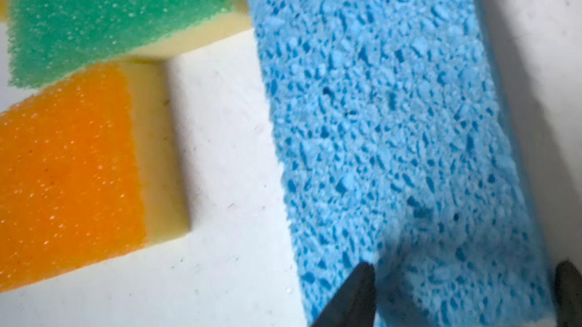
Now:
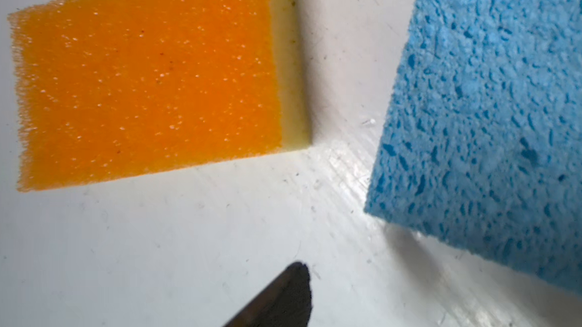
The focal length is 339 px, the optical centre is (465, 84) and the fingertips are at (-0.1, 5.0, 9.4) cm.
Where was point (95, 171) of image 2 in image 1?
[2, 282]
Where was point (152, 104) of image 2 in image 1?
[41, 217]
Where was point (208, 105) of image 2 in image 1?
[82, 212]
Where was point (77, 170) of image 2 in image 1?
out of view
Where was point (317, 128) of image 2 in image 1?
[194, 215]
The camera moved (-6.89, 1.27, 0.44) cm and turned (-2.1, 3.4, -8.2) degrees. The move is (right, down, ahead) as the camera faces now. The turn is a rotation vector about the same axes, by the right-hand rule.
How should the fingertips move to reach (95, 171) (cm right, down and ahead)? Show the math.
Same point in image 1: (2, 282)
Lens distortion: small
Without the rotation = (2, 282) rotated by (2.1, -3.4, 8.2) degrees = (-77, 209)
Shift in x = -77 − 95 = -172 px
Pixels from centre = -77 − 465 = -542 px
Depth = (focal length × move right − pixels from centre × move ahead) ÷ shift = (339 × (-6.89) − (-542) × 0.44) ÷ (-172) = (-2335.71 − (-238.48)) ÷ (-172) = -2097.23 ÷ (-172) = 12.2 cm
Right of the camera ≈ -13.4 cm
Down from the camera ≈ 2.9 cm
Offset = (right, down, depth) − fingertips = (-13.4, 2.9, 12.2) − (-0.1, 5.0, 9.4) = (-13.3, -2.1, 2.8) cm
Between the fingers? no
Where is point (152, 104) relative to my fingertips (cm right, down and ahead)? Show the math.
Same point in image 1: (41, 217)
Lens distortion: small
Without the rotation = (41, 217) rotated by (2.1, -3.4, 8.2) degrees = (-25, 146)
Shift in x = -25 − 152 = -177 px
Pixels from centre = -25 − 465 = -490 px
Depth = (focal length × move right − pixels from centre × move ahead) ÷ shift = (339 × (-6.89) − (-490) × 0.44) ÷ (-177) = (-2335.71 − (-215.6)) ÷ (-177) = -2120.11 ÷ (-177) = 12.0 cm
Right of the camera = (x − centre x) × depth ÷ focal length = (152 − 465) × 12.0 ÷ 339 = -11.1 cm
Down from the camera = (y − centre y) × depth ÷ focal length = (104 − 84) × 12.0 ÷ 339 = 0.7 cm
Offset = (right, down, depth) − fingertips = (-11.1, 0.7, 12.0) − (-0.1, 5.0, 9.4) = (-11.0, -4.3, 2.6) cm
Between the fingers? no
